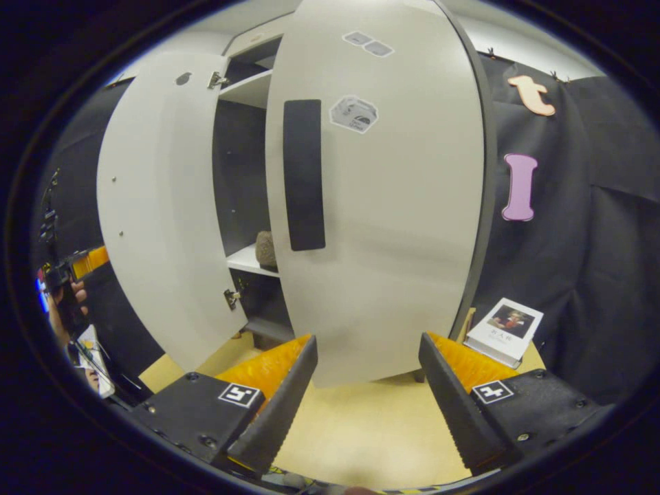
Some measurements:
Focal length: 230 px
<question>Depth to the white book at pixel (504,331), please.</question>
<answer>0.440 meters</answer>
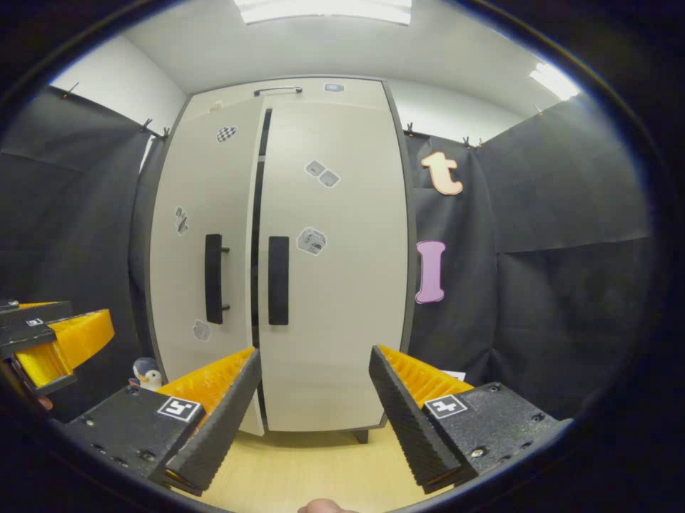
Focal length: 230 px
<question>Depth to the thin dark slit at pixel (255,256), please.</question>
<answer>0.338 meters</answer>
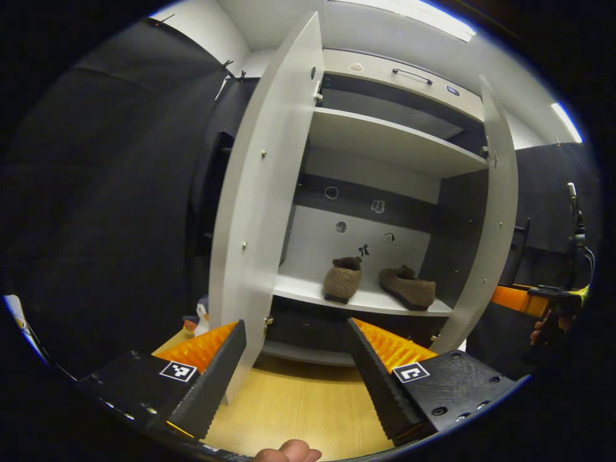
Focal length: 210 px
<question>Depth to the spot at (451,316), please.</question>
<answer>0.395 meters</answer>
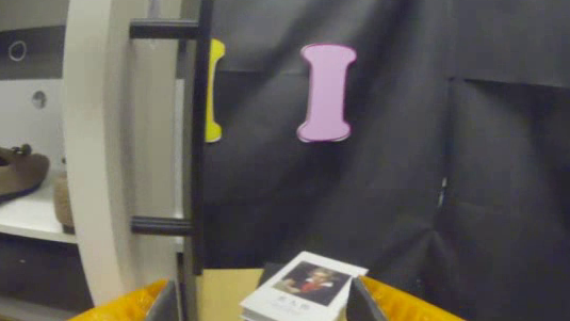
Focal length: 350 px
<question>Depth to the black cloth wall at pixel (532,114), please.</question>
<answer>0.760 meters</answer>
